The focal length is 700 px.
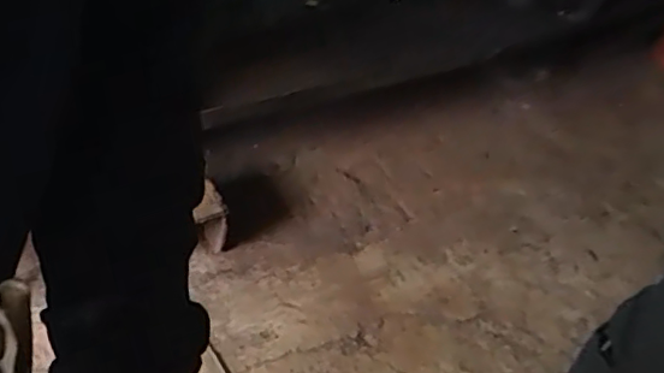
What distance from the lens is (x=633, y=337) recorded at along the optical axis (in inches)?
28.54

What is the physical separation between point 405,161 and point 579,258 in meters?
0.465

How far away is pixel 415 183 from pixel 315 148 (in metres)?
0.270

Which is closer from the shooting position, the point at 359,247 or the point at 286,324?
the point at 286,324

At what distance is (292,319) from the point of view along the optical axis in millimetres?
1502

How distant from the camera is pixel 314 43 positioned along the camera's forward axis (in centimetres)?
220.1

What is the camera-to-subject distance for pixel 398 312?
5.187 ft

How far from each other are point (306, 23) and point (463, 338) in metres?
1.105

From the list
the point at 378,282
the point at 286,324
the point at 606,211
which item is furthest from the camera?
the point at 606,211

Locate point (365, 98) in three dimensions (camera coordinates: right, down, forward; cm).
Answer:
(8.5, -26.3, 215.7)

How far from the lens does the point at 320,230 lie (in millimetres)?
1703

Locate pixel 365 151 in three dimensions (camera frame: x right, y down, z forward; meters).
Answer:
(0.078, -0.097, 1.970)

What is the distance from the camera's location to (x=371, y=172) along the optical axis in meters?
1.908

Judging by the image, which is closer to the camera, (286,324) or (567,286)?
(286,324)

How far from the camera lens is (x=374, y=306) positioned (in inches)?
63.10

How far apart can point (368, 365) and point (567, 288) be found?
0.541 m

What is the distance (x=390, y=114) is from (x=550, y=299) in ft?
2.252

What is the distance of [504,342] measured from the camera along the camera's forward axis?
1600mm

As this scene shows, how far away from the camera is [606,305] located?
68.38 inches

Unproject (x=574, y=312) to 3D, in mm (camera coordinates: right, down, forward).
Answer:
(507, 273, 1690)

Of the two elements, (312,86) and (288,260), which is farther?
(312,86)

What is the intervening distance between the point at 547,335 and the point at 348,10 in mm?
1069

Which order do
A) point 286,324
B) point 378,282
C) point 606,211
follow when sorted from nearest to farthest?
point 286,324, point 378,282, point 606,211
